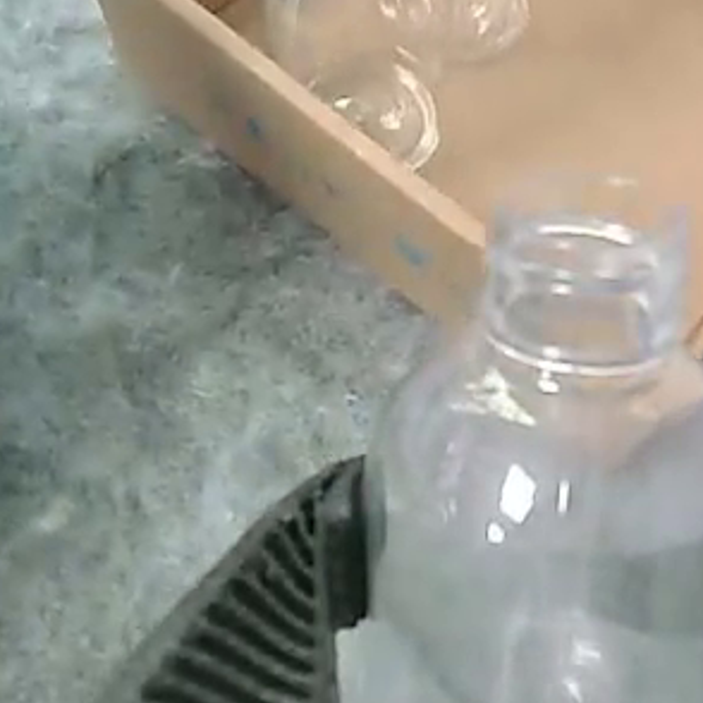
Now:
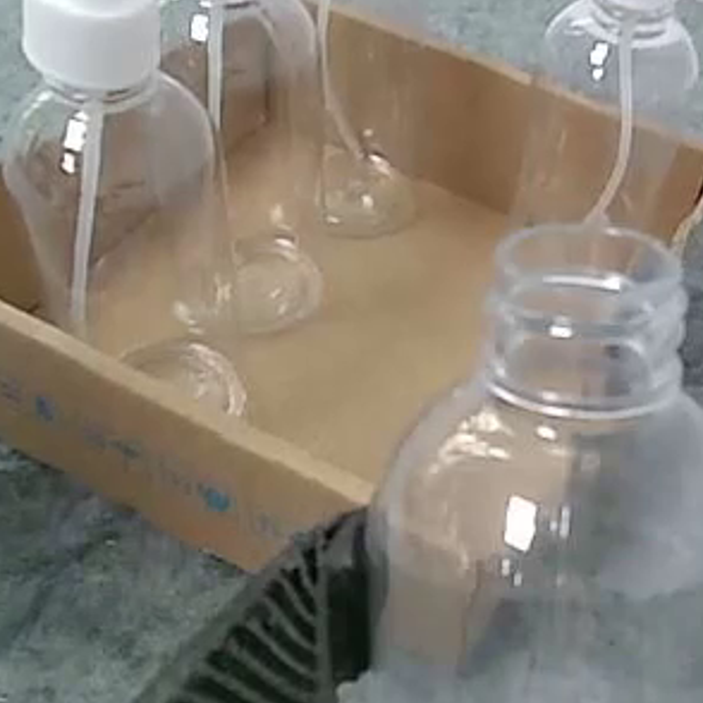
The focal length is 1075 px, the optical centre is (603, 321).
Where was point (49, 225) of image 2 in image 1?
out of view
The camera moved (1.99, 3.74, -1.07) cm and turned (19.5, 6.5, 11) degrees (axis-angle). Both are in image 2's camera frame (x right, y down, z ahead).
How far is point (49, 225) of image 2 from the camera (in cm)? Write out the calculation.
Match in image 1: out of view, so can't triangulate
Estimated depth: about 22.1 cm
